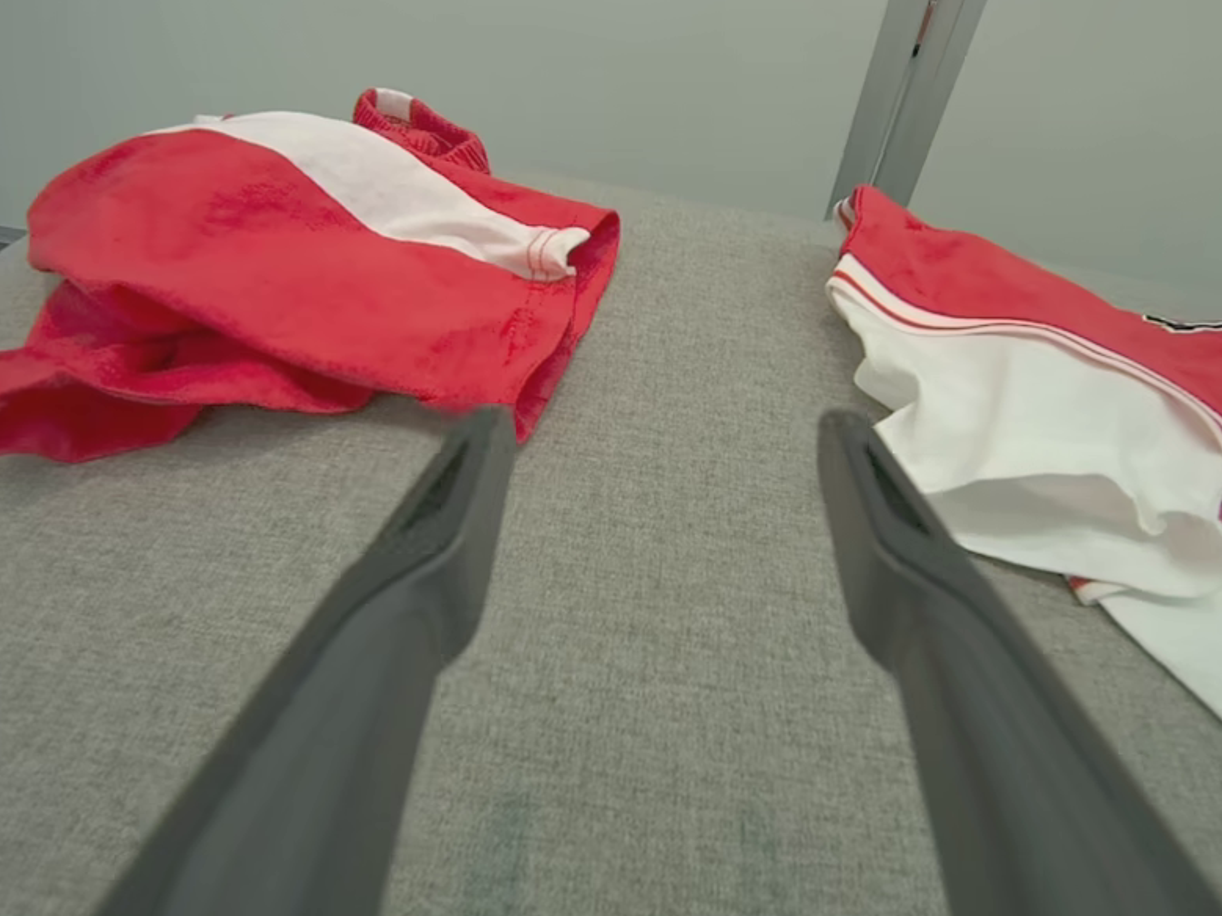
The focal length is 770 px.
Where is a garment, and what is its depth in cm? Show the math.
Position in the image: (303, 261)
Edge pixels: (63, 283), (616, 256)
Size in the image = √((616 - 63)² + (283 - 256)²) = 554 px
Real size ≈ 18.3 cm
Distance from the camera = focal length × real size / size in the image = 770 × 18.3 / 554 = 25.4 cm
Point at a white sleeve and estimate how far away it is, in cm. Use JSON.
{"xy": [1070, 472], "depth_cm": 20.6}
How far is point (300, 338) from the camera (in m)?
0.21
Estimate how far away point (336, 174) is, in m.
0.28
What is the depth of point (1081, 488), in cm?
20.6
